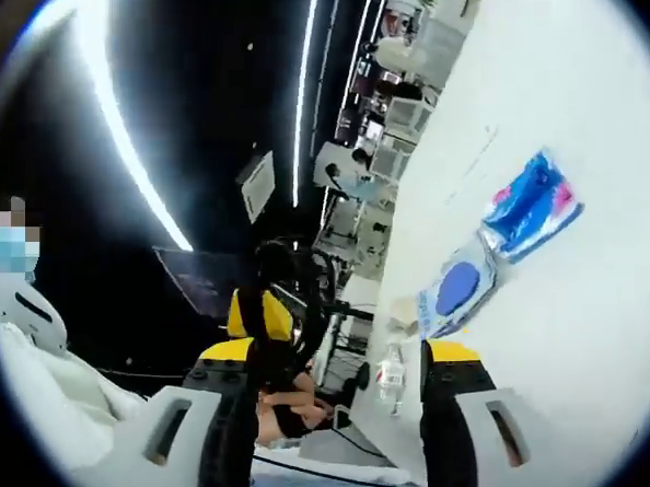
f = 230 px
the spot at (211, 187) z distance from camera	2.78 m
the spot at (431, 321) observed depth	0.36 m
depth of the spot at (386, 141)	3.08 m
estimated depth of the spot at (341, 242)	5.71 m
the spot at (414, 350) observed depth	0.41 m
